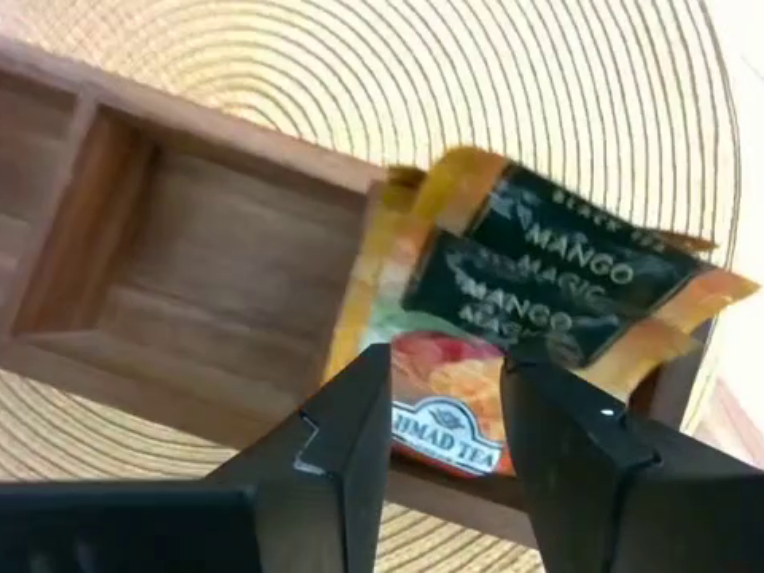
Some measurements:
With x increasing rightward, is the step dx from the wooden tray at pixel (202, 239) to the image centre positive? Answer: yes
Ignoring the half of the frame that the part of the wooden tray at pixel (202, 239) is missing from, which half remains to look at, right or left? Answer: left
